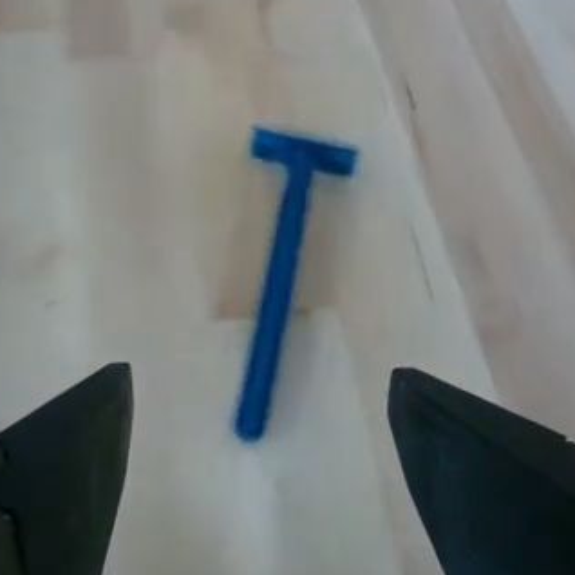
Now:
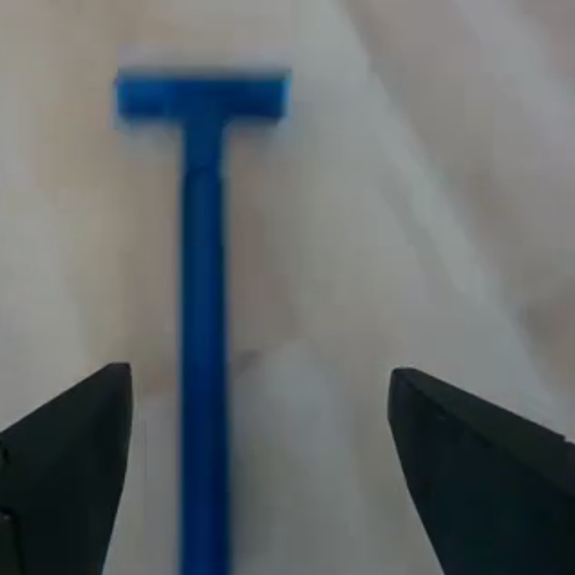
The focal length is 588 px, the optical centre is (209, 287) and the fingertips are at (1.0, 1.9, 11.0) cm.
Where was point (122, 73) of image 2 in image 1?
[254, 128]
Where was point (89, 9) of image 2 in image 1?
[238, 84]
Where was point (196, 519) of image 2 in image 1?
[252, 386]
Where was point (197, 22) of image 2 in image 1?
[307, 107]
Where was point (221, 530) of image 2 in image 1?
[266, 396]
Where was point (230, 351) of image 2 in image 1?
[290, 305]
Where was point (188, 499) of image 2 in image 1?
[250, 374]
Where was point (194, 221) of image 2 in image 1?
[285, 221]
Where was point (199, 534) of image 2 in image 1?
[253, 394]
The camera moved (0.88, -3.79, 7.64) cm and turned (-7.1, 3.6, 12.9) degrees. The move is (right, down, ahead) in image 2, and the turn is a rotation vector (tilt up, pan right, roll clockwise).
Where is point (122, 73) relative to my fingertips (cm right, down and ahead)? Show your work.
In image 1: (254, 128)
Lens distortion: small
With the camera's turn undone = (254, 128) rotated by (7.1, -3.6, -12.9) degrees = (172, 45)
Parallax in x = 172 - 122 = 50 px
Pixels from centre = 172 - 209 = -37 px
Depth = (focal length * move right - pixels from centre * move ahead) / parallax = (588 * 0.88 - (-37) * 7.64) / 50 = (517.44 - (-282.68)) / 50 = 800.12 / 50 = 16.0 cm
Right of the camera = (x - centre x) * depth / focal length = (122 - 209) * 16.0 / 588 = -2.4 cm
Down from the camera = (y - centre y) * depth / focal length = (73 - 287) * 16.0 / 588 = -5.8 cm
From the fingertips = (right, down, depth) - fingertips = (-2.4, -5.8, 16.0) - (1.0, 1.9, 11.0) = (-3.4, -7.7, 5.0) cm
Between the fingers? no
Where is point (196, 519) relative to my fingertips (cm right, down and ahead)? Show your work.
In image 1: (252, 386)
Lens distortion: small
With the camera's turn undone = (252, 386) rotated by (7.1, -3.6, -12.9) degrees = (228, 305)
Parallax in y = 305 - 519 = -214 px
Pixels from centre = 305 - 287 = 18 px
Depth = (focal length * move down - pixels from centre * move ahead) / parallax = (588 * (-3.79) - 18 * 7.64) / (-214) = (-2228.52 - 137.52) / (-214) = -2366.04 / (-214) = 11.1 cm
Right of the camera = (x - centre x) * depth / focal length = (196 - 209) * 11.1 / 588 = -0.2 cm
Down from the camera = (y - centre y) * depth / focal length = (519 - 287) * 11.1 / 588 = 4.4 cm
From the fingertips = (right, down, depth) - fingertips = (-0.2, 4.4, 11.1) - (1.0, 1.9, 11.0) = (-1.2, 2.5, 0.1) cm
Between the fingers? no
